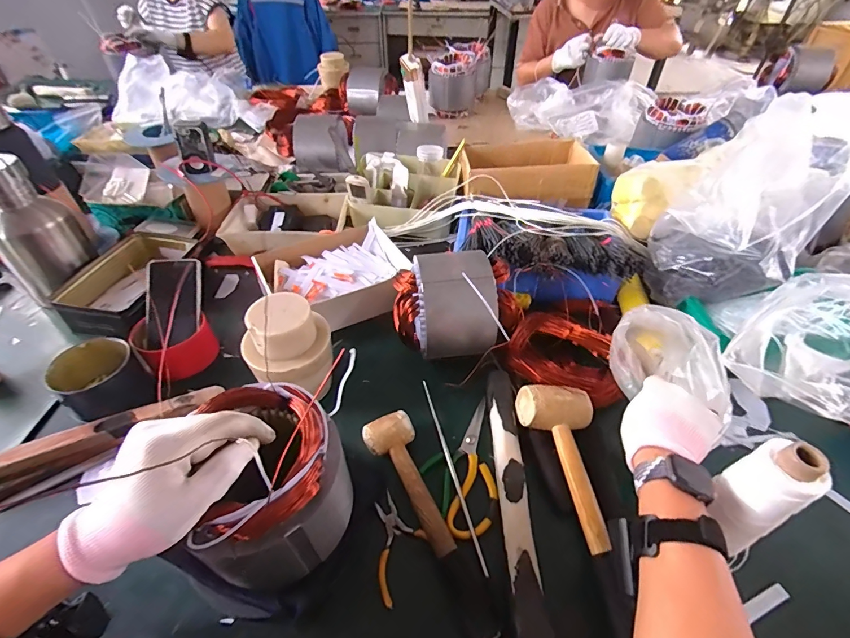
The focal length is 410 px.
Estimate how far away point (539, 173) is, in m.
0.860
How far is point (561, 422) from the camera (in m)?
0.465
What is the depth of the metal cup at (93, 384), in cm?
57.1
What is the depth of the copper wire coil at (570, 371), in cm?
61.4
